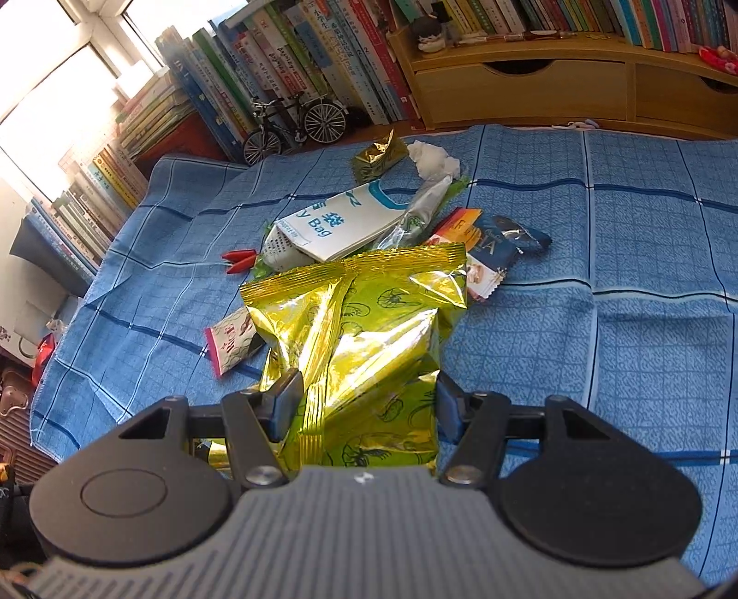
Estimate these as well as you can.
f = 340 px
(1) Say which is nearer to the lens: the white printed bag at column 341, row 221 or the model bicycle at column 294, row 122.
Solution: the white printed bag
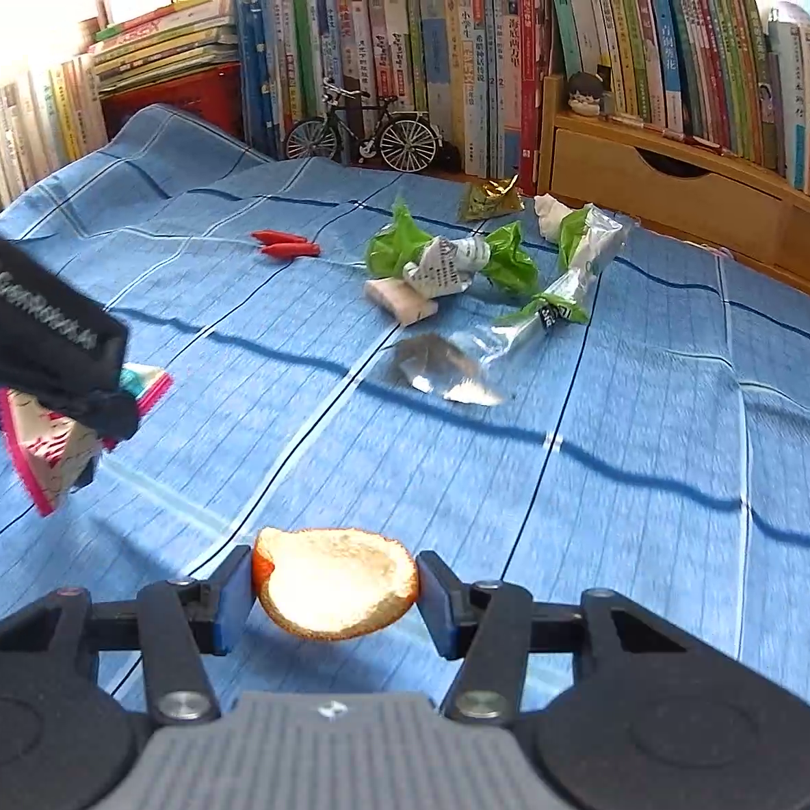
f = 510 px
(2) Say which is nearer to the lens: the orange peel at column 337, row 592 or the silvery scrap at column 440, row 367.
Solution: the orange peel
